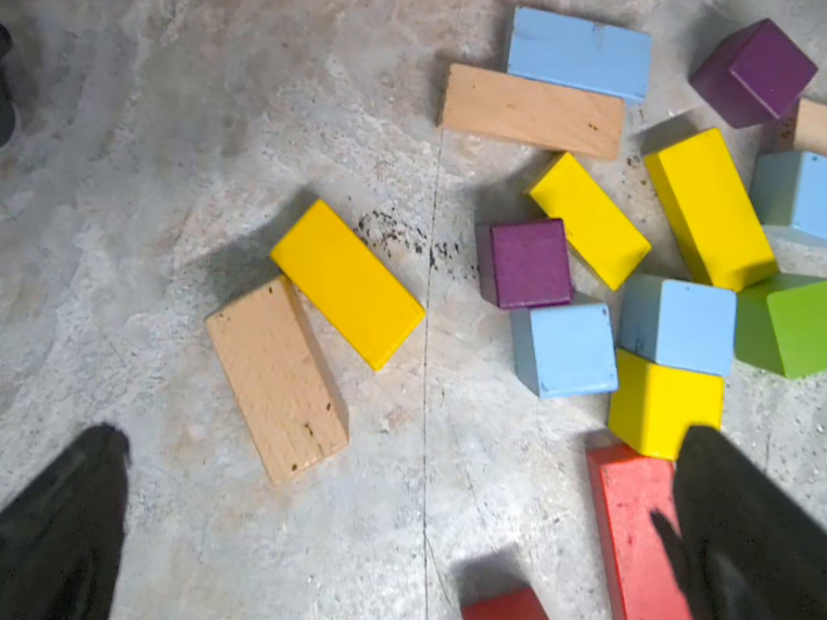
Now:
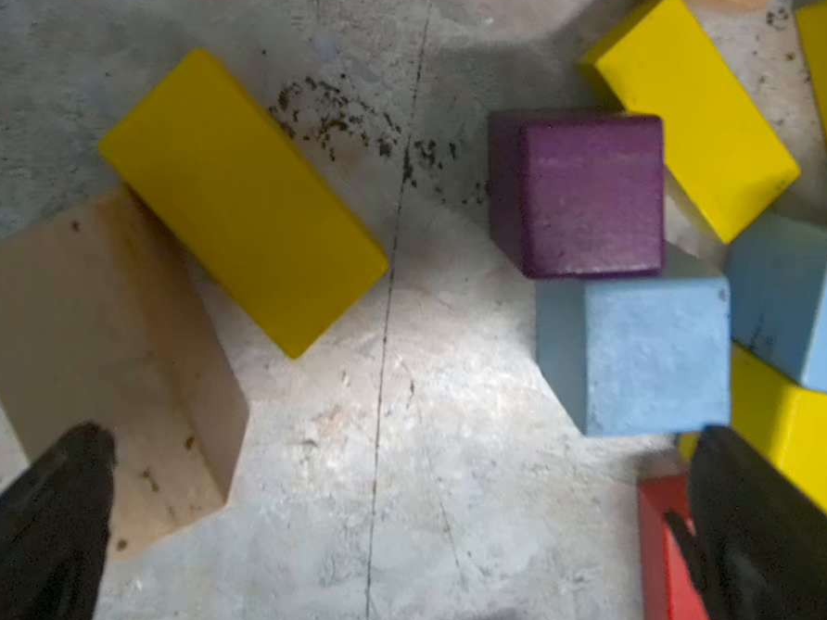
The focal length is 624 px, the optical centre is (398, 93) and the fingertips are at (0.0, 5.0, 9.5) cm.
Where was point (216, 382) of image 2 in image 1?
[334, 386]
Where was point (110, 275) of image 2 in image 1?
[287, 315]
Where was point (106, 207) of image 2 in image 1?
[280, 282]
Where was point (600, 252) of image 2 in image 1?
[537, 292]
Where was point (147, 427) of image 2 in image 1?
[306, 398]
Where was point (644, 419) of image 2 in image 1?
[571, 385]
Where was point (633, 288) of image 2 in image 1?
[556, 311]
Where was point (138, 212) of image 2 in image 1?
[291, 287]
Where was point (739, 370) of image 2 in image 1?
[621, 356]
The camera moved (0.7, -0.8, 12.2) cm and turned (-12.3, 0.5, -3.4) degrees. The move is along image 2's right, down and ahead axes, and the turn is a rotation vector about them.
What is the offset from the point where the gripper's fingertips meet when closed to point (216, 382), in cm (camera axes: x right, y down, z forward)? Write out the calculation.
Match in image 1: (334, 386)
Lens distortion: small, but non-square pixels can throw off triangulation
Depth ≈ 13.5 cm
Right of the camera ≈ -3.9 cm
Down from the camera ≈ 5.9 cm
From the fingertips = (right, down, depth) − fingertips = (-3.9, 5.9, 13.5) − (0.0, 5.0, 9.5) = (-3.9, 0.9, 4.0) cm
Between the fingers? no
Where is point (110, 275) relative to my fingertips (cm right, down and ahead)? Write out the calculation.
Match in image 1: (287, 315)
Lens distortion: small
With the camera's turn undone = (287, 315) rotated by (12.3, -0.5, 3.4) degrees = (278, 166)
Parallax in x = 278 − 110 = 168 px
Pixels from centre = 278 − 398 = -120 px
Depth = (focal length × move right − pixels from centre × move ahead) / parallax = (624 × 0.7 − (-120) × 12.2) / 168 = (436.8 − (-1464)) / 168 = 1900.8 / 168 = 11.3 cm
Right of the camera ≈ -5.2 cm
Down from the camera ≈ 3.1 cm
From the fingertips = (right, down, depth) − fingertips = (-5.2, 3.1, 11.3) − (0.0, 5.0, 9.5) = (-5.2, -1.9, 1.8) cm
Between the fingers? no
